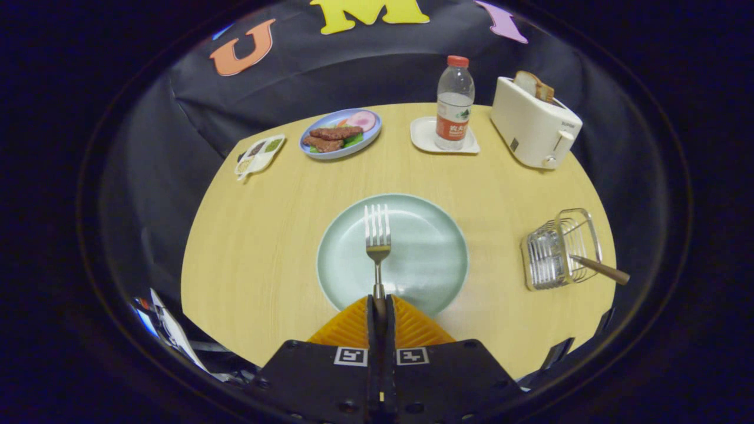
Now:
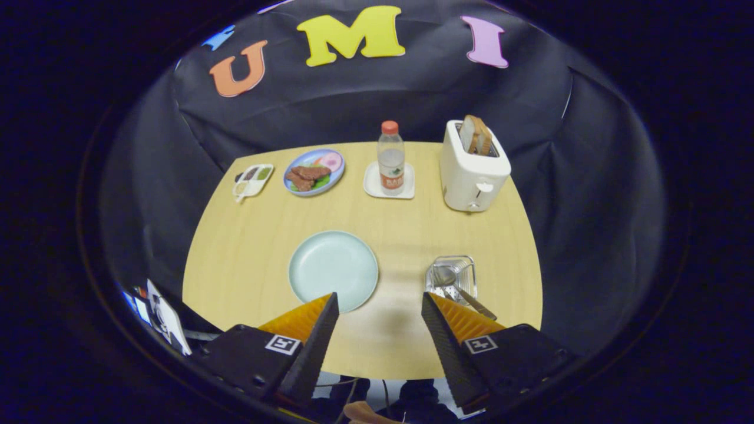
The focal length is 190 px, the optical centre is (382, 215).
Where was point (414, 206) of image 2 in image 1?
[482, 162]
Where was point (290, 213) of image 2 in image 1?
[313, 182]
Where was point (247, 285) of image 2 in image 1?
[253, 290]
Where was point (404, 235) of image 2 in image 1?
[483, 197]
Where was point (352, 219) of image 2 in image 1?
[407, 181]
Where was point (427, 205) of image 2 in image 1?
[496, 160]
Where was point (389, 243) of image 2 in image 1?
[467, 208]
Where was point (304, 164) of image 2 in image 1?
[326, 126]
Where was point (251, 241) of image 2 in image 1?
[257, 226]
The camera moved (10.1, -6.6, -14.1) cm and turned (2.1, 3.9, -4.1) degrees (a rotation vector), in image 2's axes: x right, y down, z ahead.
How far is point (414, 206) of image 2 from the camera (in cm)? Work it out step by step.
In image 1: (482, 162)
Lens distortion: too large to triangulate
Estimated depth ≈ 48.1 cm
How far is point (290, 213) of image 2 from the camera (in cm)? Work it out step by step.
In image 1: (313, 182)
Lens distortion: too large to triangulate
Estimated depth ≈ 48.7 cm
